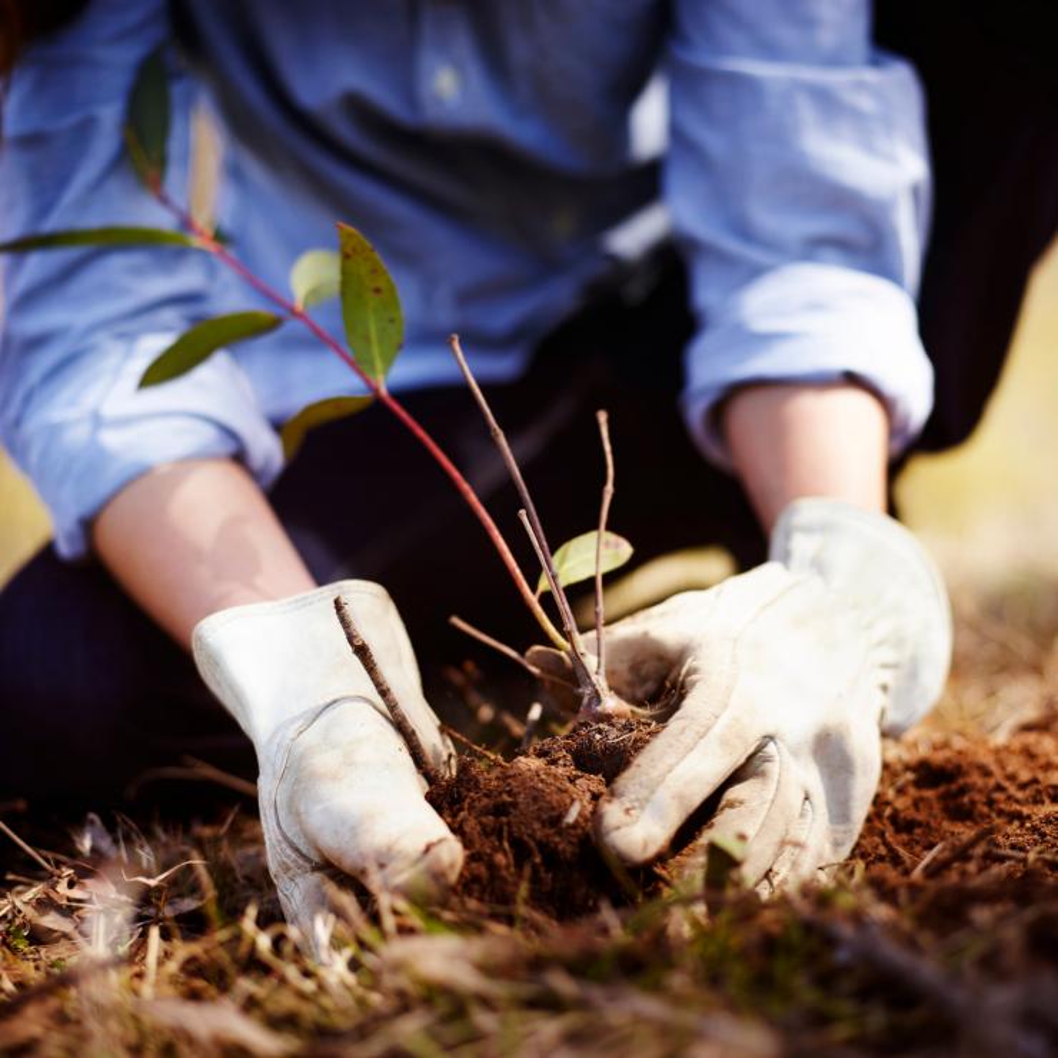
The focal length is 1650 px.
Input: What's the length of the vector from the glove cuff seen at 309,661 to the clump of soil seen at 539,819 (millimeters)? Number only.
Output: 143
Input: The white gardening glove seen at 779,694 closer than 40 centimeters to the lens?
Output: No
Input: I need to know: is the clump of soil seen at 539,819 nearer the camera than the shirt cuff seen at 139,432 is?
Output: Yes
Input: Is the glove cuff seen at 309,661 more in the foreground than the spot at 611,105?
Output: Yes
